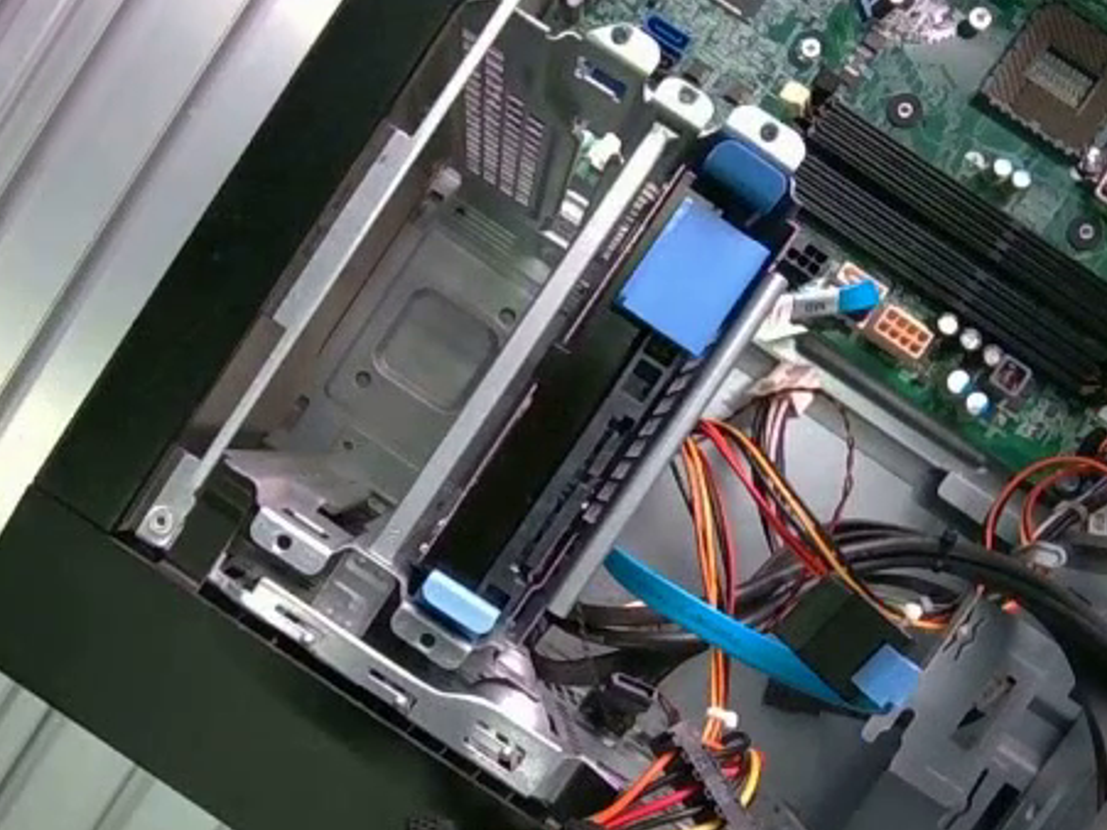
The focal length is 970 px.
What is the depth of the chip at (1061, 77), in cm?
32.3
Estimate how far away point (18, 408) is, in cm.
36.5
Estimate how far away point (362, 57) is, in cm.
18.2
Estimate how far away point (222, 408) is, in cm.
19.2
